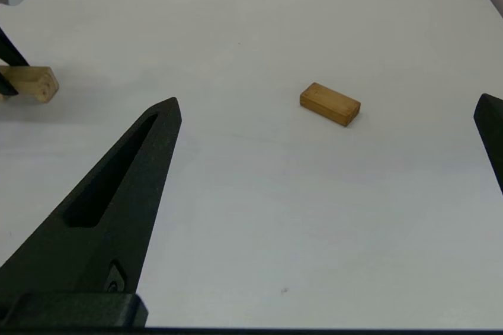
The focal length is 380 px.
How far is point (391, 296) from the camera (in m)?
0.272
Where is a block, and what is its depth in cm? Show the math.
Pixel: (326, 102)
Endpoints: (303, 91), (355, 115)
Span in the image = √((355 - 303)² + (115 - 91)²) = 57 px
Real span ≈ 6.1 cm
Distance from the camera = focal length · real span / span in the image = 380 · 6.1 / 57 = 40.7 cm
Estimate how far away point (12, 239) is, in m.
0.303
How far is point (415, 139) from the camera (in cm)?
38.4
